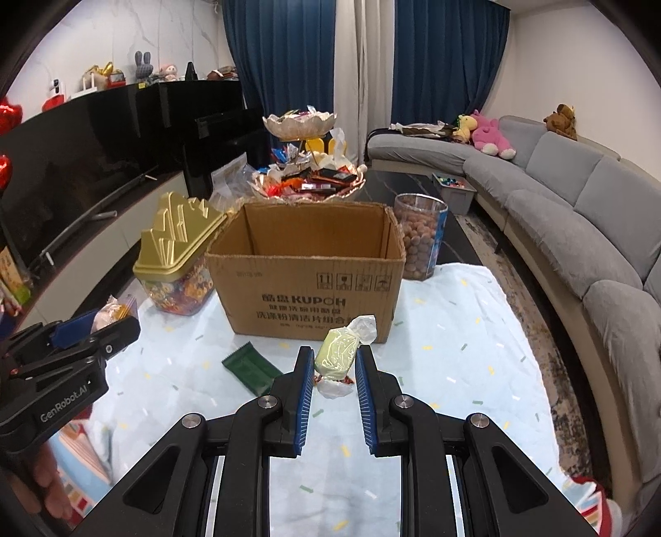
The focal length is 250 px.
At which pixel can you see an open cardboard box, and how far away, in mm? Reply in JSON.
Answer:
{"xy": [305, 289], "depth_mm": 295}

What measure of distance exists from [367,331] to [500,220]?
1.461 meters

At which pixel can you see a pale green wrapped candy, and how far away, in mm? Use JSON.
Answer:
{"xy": [336, 351], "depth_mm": 122}

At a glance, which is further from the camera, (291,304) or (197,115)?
(197,115)

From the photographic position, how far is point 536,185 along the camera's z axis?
116.1 centimetres

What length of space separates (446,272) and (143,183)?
73.75 inches

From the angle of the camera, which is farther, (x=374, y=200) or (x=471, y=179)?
(x=471, y=179)

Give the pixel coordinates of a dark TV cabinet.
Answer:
(103,157)

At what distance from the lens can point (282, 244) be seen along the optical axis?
0.426m

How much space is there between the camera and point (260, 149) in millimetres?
2276

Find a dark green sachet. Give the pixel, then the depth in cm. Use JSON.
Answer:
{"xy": [248, 368], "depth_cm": 31.9}

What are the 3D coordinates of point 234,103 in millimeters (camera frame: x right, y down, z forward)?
(-1065, -1922, 2060)

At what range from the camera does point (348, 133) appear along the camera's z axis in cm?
225.9

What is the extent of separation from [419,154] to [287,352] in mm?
1817

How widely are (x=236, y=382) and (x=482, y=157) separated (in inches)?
81.42

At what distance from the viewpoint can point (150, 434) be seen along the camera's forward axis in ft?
0.762

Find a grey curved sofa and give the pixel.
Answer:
[578, 231]

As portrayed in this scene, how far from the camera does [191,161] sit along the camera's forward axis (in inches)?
57.71

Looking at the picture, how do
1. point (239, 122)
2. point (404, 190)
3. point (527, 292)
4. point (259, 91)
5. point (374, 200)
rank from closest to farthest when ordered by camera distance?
point (374, 200), point (404, 190), point (527, 292), point (239, 122), point (259, 91)

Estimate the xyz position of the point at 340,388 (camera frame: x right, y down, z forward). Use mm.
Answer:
(3, 51, 119)

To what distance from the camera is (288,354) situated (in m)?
0.348

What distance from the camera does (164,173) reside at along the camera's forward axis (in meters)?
1.420
